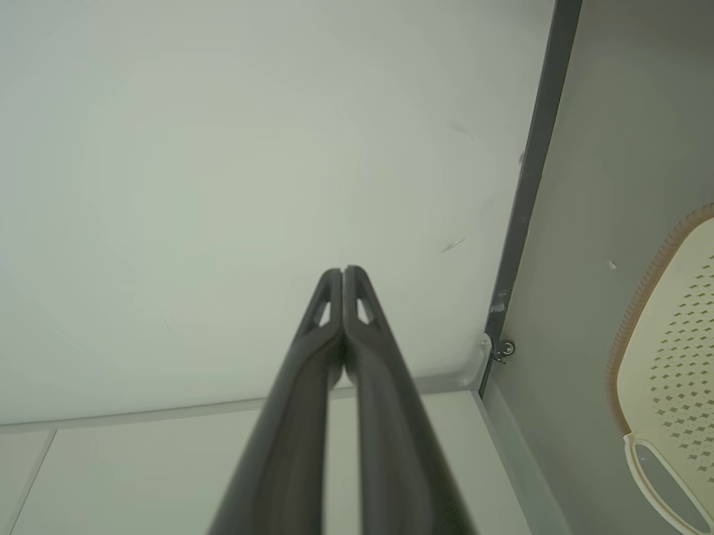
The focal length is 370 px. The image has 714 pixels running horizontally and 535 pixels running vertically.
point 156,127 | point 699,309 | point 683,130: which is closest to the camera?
point 699,309

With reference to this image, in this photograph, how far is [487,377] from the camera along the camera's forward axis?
1.039 meters

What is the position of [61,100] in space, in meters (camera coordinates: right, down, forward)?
(-0.438, -0.249, 0.505)

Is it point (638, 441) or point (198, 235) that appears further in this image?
point (198, 235)

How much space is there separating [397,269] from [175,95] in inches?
20.65

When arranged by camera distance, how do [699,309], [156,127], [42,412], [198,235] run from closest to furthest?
[699,309]
[156,127]
[198,235]
[42,412]

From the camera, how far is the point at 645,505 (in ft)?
1.879

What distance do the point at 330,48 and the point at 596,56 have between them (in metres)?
0.389

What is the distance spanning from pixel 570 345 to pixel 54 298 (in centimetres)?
100.7

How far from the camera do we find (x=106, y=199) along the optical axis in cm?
60.5

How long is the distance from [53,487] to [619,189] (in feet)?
4.046

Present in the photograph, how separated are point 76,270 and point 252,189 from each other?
387 mm

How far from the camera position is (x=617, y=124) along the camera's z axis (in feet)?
1.769

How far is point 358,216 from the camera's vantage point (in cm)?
71.8

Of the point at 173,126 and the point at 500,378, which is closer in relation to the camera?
the point at 173,126

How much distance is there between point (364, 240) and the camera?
75.3 centimetres

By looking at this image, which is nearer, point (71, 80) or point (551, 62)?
point (71, 80)

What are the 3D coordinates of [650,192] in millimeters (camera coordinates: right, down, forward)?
(383, -99, 506)

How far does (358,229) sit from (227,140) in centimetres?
29.0

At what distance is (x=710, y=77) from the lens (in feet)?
1.339

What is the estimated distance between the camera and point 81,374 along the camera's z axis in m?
0.829

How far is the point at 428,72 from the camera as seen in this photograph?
0.586 metres

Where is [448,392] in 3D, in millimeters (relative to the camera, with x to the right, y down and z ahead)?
(242, 333, 1007)
